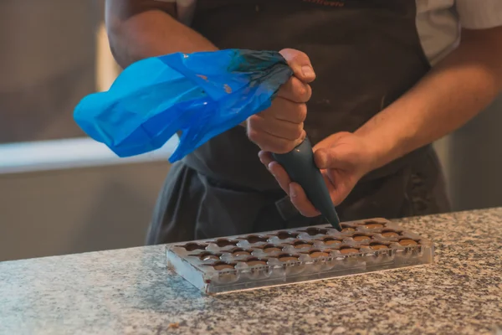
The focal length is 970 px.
[request] Next, the distance between the point at x=222, y=170 and the piping bag at x=197, y=109.
[A] 34 centimeters
[B] 17 centimeters
[C] 8 centimeters
[D] 69 centimeters
[reply] [A] 34 centimeters
[request] Give me the depth of the chocolate mold tray.
[A] 71 centimeters
[B] 49 centimeters
[C] 149 centimeters
[D] 102 centimeters
[reply] [D] 102 centimeters
[request] depth of the piping bag at x=197, y=109
[A] 872 centimeters
[B] 419 centimeters
[C] 97 centimeters
[D] 202 centimeters
[reply] [C] 97 centimeters
